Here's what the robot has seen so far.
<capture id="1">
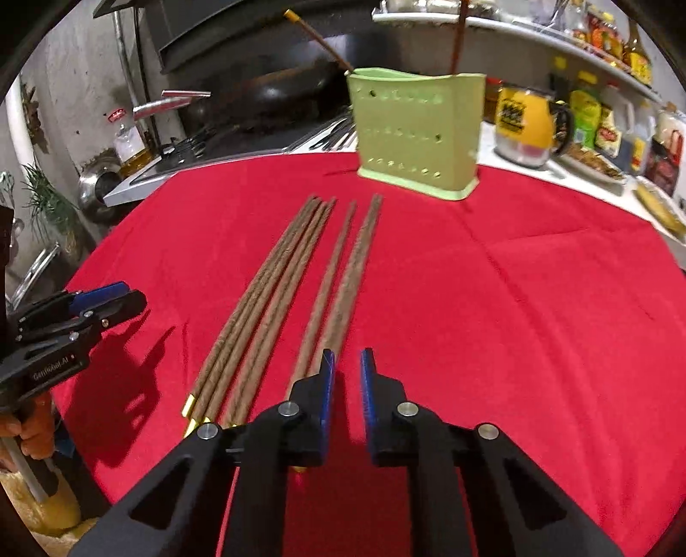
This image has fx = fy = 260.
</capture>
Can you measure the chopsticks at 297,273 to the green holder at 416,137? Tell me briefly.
I'd say 177 millimeters.
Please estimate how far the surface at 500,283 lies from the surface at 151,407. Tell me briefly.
It's about 271 millimeters.
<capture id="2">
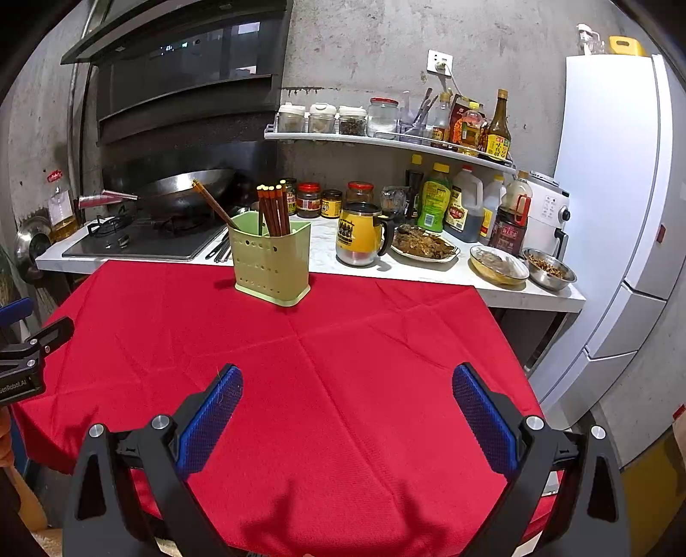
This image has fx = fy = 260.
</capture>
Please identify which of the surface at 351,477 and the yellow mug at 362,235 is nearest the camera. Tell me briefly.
Going with the surface at 351,477.
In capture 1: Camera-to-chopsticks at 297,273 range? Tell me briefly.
About 200 millimeters.
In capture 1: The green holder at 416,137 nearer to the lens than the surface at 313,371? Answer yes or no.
no
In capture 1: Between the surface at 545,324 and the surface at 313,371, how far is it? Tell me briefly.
Approximately 158 millimeters.
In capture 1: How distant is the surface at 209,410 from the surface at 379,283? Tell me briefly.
Close to 141 millimeters.
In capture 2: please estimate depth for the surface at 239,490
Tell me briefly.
Its depth is about 196 millimeters.
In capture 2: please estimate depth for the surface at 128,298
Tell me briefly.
The surface at 128,298 sits about 415 millimeters away.
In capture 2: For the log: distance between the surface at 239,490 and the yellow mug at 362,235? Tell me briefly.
Approximately 499 millimeters.
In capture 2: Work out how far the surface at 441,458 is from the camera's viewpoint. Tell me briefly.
The surface at 441,458 sits about 247 millimeters away.
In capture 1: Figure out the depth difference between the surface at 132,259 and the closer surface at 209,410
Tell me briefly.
It's 140 millimeters farther away.
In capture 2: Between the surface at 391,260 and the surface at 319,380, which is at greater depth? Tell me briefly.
Farther: the surface at 391,260
